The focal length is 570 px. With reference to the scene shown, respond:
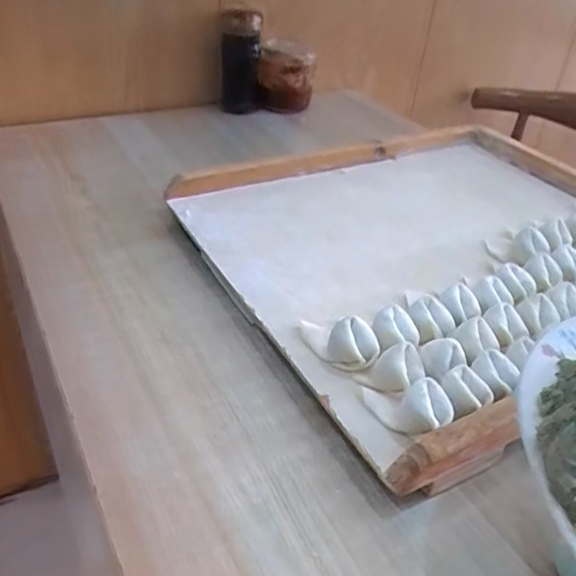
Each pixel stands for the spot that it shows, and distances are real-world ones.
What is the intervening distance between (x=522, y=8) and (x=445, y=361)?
0.972 meters

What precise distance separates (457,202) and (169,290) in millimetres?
323

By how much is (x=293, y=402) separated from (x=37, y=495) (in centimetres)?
89.0

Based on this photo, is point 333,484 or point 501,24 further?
point 501,24

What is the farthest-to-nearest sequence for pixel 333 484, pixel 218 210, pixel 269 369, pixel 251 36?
1. pixel 251 36
2. pixel 218 210
3. pixel 269 369
4. pixel 333 484

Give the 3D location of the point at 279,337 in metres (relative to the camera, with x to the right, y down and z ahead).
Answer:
(-0.007, 0.037, 0.427)

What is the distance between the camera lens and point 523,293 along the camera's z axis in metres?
0.459

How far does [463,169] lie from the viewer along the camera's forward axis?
67.4 cm

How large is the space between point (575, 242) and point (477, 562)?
0.332 m

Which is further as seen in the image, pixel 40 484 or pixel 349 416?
pixel 40 484

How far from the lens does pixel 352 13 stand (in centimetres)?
92.4

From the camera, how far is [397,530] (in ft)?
1.087

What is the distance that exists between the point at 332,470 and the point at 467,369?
0.108 meters

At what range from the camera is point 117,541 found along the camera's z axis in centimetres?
31.3

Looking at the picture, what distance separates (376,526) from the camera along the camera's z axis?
0.332m

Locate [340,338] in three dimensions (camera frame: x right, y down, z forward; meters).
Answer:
(0.036, 0.035, 0.398)

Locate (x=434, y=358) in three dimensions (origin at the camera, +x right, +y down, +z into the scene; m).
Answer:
(0.097, 0.047, 0.379)

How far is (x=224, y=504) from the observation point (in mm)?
335

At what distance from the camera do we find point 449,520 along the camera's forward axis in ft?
1.108

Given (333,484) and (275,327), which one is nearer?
(333,484)

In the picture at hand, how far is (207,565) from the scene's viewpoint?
30.5 cm

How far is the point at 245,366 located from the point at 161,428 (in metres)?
0.077

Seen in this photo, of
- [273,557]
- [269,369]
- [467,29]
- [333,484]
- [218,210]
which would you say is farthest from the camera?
[467,29]
